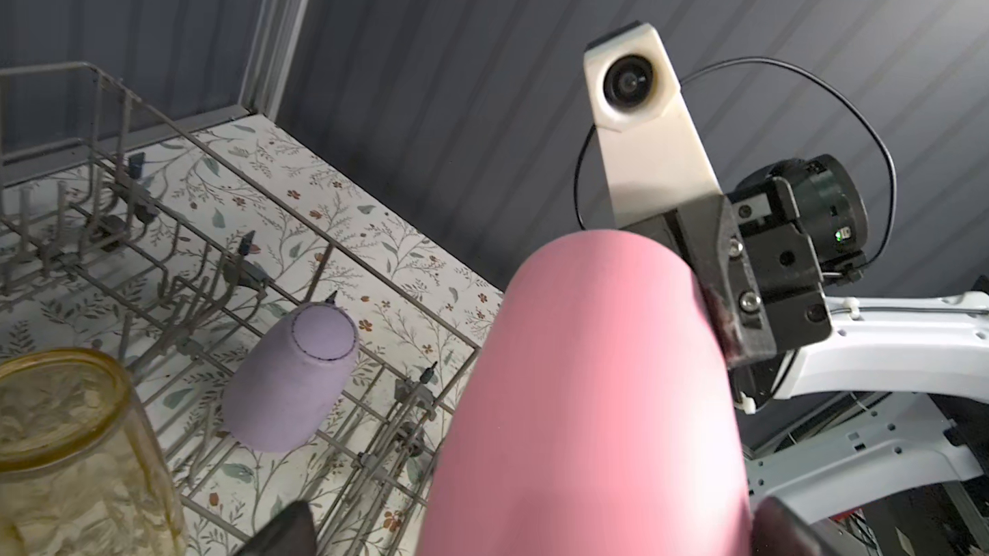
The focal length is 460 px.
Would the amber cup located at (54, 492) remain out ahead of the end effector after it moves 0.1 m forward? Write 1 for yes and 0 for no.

0

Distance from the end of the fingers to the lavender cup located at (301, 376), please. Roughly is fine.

Approximately 27 cm.

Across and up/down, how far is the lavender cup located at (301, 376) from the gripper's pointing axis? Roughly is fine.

It's 16 cm left and 12 cm down.

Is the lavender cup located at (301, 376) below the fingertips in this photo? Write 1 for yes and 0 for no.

0.

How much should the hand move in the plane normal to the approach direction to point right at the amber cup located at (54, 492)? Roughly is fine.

The gripper should go 20 cm left and 8 cm down.

